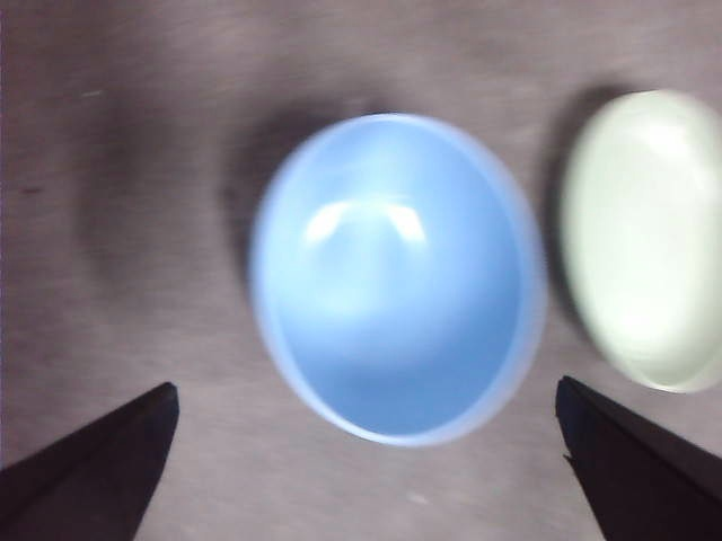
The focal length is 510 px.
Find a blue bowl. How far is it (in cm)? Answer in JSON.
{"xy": [397, 269], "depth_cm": 26.5}
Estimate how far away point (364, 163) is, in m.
0.24
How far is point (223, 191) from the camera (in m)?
0.23
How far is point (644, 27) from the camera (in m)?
0.38
